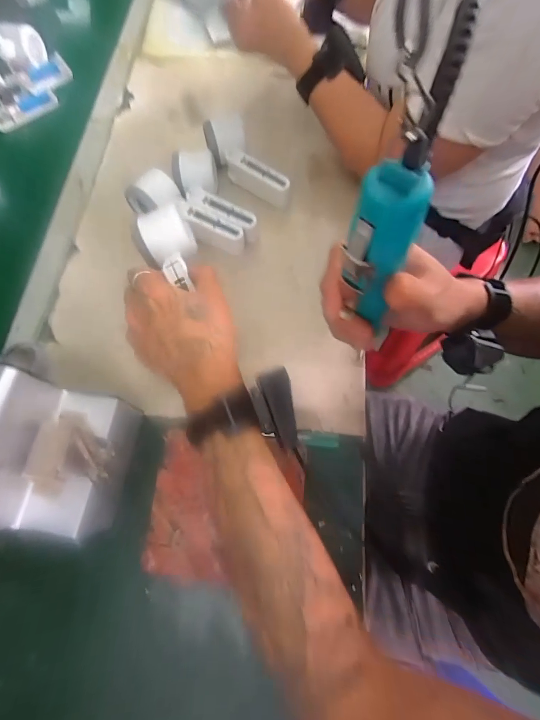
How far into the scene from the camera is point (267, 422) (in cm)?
30.5

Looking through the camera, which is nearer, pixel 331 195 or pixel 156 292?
pixel 156 292

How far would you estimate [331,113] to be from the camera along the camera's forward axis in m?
0.46

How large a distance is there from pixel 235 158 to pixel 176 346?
32.1 cm

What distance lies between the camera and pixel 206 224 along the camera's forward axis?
0.44m

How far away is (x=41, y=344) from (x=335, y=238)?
1.345 feet

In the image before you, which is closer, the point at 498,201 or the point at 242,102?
the point at 498,201

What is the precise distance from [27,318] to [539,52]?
60.6 centimetres

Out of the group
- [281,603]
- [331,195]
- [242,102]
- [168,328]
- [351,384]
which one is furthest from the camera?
[242,102]

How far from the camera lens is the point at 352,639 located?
0.713 ft

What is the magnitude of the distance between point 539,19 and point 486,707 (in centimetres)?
50.5

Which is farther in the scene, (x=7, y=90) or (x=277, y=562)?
(x=7, y=90)

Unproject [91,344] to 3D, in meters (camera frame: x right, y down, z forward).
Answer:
(-0.230, -0.020, 0.445)

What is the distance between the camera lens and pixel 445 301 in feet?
0.85

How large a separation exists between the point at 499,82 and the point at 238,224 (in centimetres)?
30.0

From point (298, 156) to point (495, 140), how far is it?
10.31 inches

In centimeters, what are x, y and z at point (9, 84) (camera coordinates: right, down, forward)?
(-41.8, -44.3, 55.6)

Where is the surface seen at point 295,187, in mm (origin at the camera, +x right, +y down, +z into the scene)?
(38, -256, 515)

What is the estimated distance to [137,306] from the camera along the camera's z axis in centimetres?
29.9

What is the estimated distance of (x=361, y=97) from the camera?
0.44 m

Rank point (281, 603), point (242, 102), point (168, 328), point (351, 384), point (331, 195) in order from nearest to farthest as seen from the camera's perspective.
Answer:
1. point (281, 603)
2. point (168, 328)
3. point (351, 384)
4. point (331, 195)
5. point (242, 102)

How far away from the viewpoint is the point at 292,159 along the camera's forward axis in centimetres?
52.5

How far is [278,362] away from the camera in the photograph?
0.41 meters
